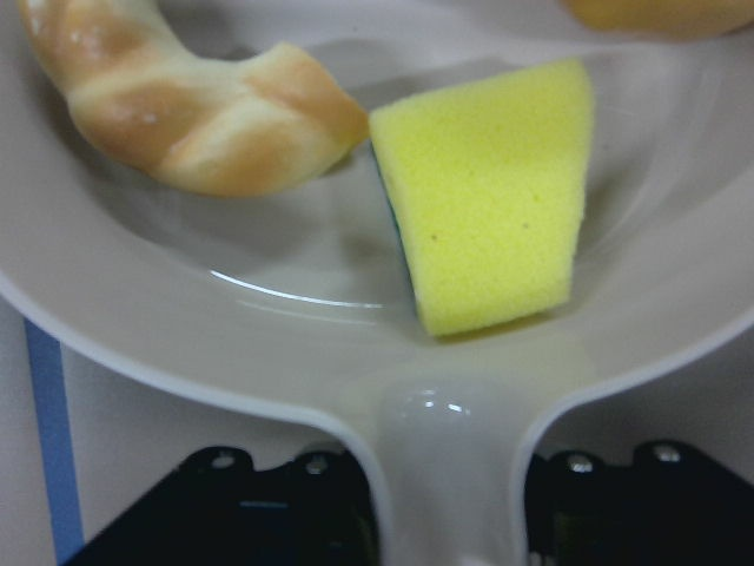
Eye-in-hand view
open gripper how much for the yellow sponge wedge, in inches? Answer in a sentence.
It measures about 1.9 in.
